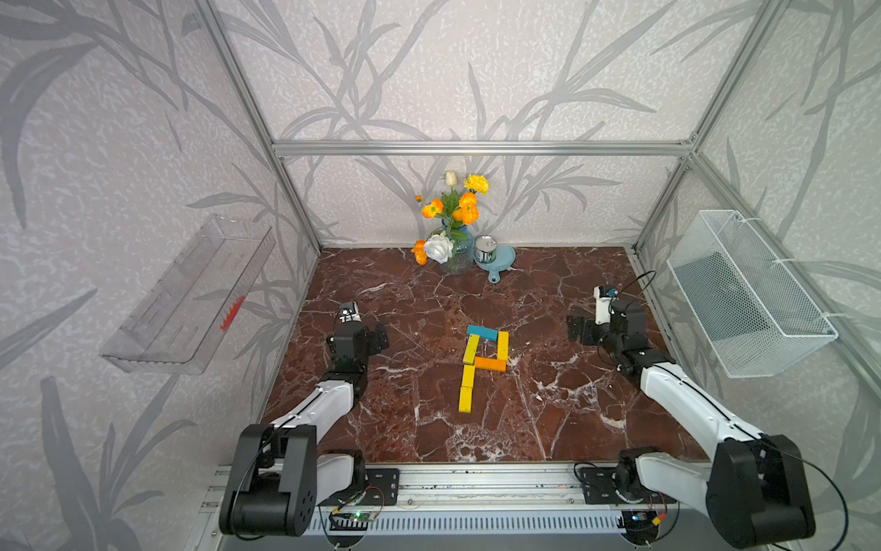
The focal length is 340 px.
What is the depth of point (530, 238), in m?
1.26
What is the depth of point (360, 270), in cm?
116.7
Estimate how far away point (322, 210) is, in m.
1.14
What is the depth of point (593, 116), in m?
0.92
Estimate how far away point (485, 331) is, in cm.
100.5
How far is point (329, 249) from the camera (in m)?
1.24
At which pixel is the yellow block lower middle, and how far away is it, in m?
(469, 370), 0.917 m
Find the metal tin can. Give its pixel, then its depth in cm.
(486, 246), 116.2 cm
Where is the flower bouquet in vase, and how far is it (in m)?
(450, 247), 0.848 m
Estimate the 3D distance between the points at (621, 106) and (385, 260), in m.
0.86
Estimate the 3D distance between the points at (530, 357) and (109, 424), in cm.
86.7
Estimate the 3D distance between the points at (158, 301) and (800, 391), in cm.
126.2
